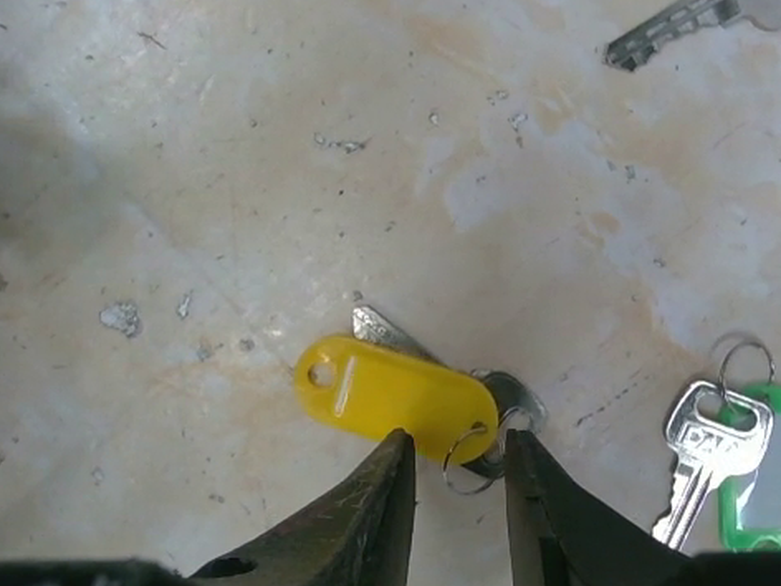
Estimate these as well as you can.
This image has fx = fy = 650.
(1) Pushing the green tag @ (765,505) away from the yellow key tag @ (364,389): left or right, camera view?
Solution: right
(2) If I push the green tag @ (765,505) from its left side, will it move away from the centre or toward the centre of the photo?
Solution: away from the centre
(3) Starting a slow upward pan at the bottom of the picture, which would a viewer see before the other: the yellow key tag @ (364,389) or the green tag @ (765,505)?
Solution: the green tag
